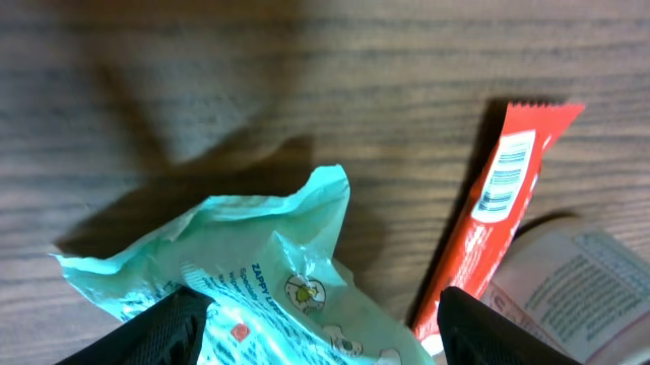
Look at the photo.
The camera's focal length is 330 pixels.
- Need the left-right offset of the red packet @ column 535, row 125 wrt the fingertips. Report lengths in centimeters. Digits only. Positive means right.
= +6.9
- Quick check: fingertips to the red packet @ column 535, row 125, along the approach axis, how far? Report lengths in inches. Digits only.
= 1.3
